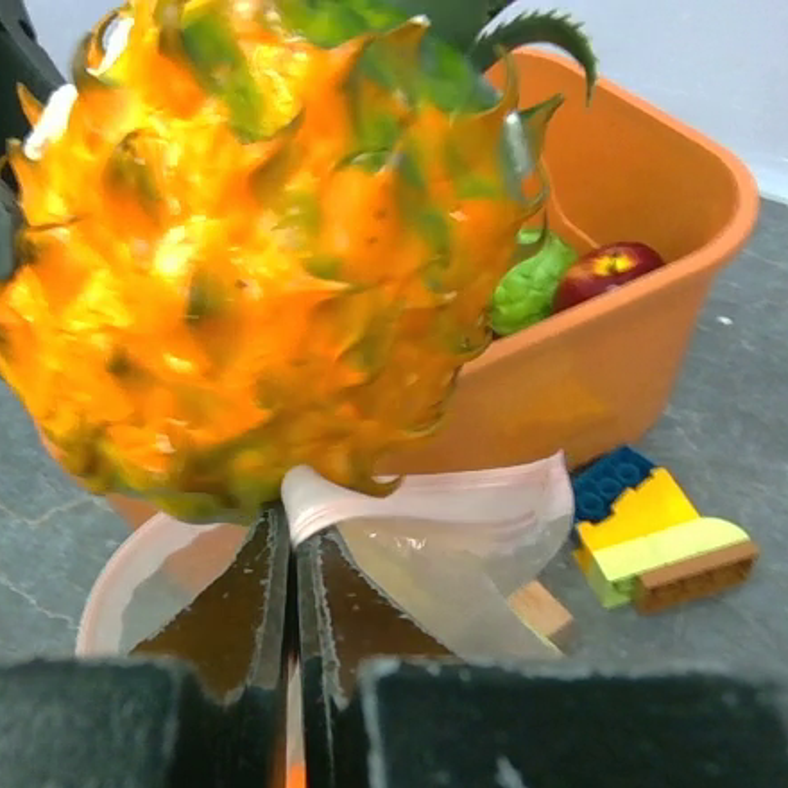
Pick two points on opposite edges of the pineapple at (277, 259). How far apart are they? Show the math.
Real size ≈ 8.1 cm
Opposite edges: (22, 207), (487, 302)
Size in pixels = sqrt((487 - 22)^2 + (302 - 207)^2) = 475 px
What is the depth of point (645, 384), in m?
0.428
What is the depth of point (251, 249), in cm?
11.4
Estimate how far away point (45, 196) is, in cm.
12.6
